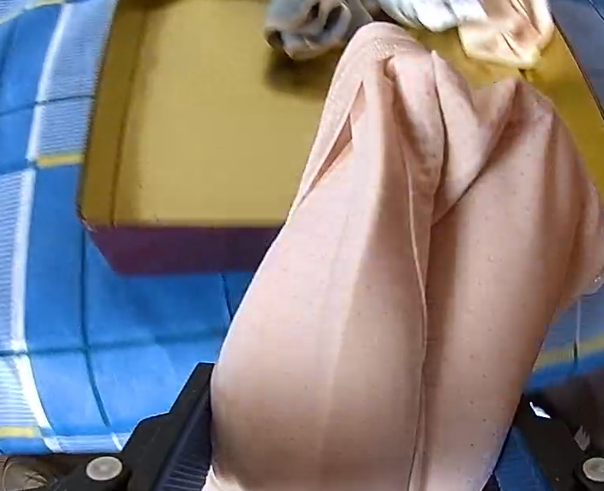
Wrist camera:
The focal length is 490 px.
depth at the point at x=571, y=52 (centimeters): 27
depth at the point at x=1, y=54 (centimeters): 31
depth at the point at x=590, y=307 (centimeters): 27
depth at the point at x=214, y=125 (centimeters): 28
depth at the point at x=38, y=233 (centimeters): 26
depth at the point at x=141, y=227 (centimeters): 20
